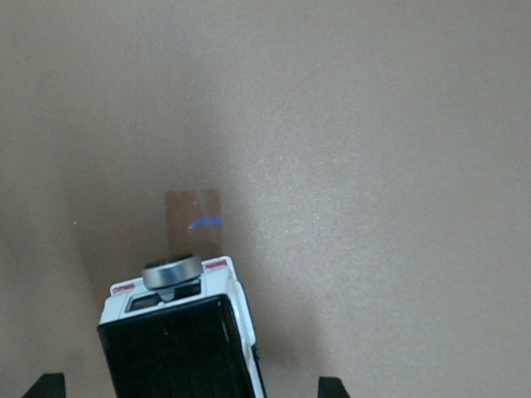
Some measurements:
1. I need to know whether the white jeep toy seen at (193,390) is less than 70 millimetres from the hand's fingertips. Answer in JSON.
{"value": true}
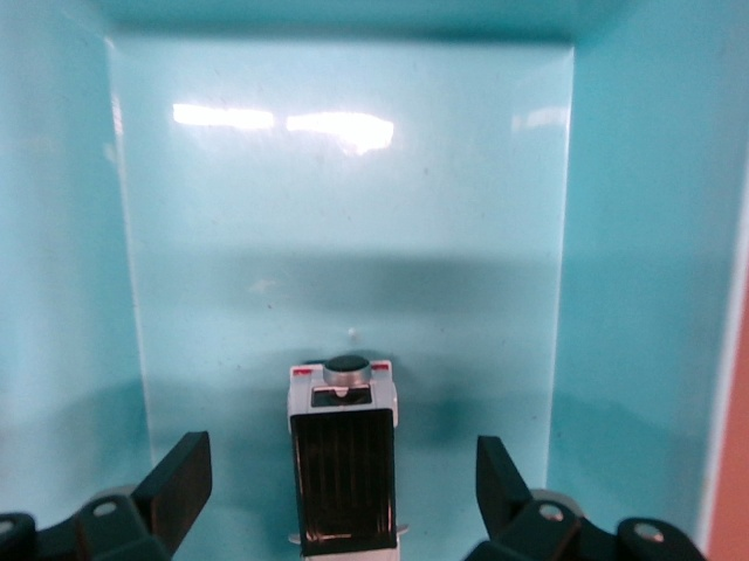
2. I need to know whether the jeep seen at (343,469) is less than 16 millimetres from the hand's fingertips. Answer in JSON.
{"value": false}
